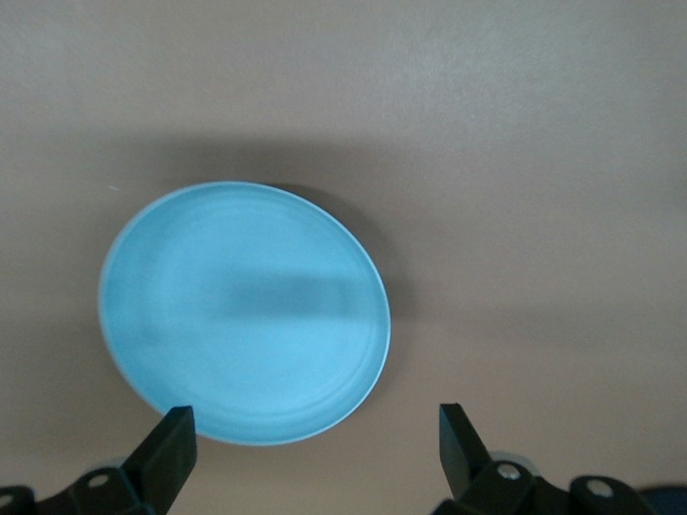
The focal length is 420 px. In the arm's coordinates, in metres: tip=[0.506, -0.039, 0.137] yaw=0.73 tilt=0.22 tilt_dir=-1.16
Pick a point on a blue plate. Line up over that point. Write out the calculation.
Blue plate: at (244, 306)
Where the gripper would land: (342, 281)
Error right in the image ≈ -0.073 m
Error up in the image ≈ -0.020 m
Image right, in the arm's axes = (cos(yaw), sin(yaw)) = (cos(0.73), sin(0.73)) = (0.745, 0.667)
Image up, in the arm's axes = (-sin(yaw), cos(yaw)) = (-0.667, 0.745)
Move = error right · image right + error up · image up = -0.073 · (0.745, 0.667) + (-0.020) · (-0.667, 0.745) = (-0.041, -0.064) m
Target = tip + move = (0.506, -0.039) + (-0.041, -0.064) = (0.465, -0.103) m
Length of the move = √((-0.041)² + (-0.064)²) = 0.076 m
Already lined up (within 0.02 m)? 0.076 ≥ 0.02, so no
